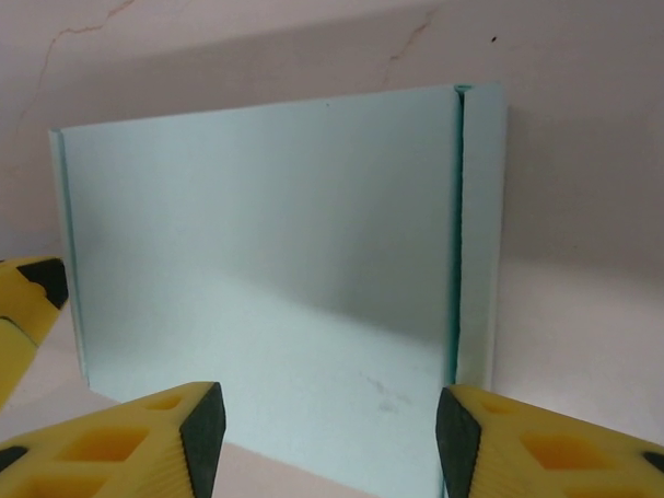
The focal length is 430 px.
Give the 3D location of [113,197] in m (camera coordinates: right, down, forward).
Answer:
(-0.076, -0.018, 0.147)

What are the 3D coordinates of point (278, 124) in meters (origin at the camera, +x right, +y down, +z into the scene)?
(-0.014, -0.033, 0.113)

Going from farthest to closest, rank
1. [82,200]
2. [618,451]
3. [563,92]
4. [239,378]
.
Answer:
[82,200]
[239,378]
[563,92]
[618,451]

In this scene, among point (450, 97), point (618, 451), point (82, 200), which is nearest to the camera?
point (618, 451)

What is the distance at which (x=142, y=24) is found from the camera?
7.07 inches

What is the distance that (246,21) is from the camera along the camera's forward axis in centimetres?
15.5

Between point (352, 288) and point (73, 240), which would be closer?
point (352, 288)

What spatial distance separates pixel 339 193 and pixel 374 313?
1.24 inches

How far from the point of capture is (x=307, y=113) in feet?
0.36

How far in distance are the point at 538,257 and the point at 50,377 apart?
293 mm

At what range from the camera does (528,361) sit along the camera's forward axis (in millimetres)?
130

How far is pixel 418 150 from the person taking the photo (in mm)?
98

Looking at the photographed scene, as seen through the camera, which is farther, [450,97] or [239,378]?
[239,378]

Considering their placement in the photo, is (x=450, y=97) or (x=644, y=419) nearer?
(x=450, y=97)

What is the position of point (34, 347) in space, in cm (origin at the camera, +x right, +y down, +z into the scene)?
(-8.5, 2.8, 12.1)

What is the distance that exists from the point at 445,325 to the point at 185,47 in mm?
148

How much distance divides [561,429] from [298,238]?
0.07m

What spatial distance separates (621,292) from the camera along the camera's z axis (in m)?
0.12

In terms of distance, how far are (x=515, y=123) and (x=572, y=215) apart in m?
0.03

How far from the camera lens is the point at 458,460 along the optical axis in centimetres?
8.2

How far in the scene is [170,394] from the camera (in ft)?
0.27

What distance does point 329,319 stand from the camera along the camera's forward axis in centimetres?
11.5
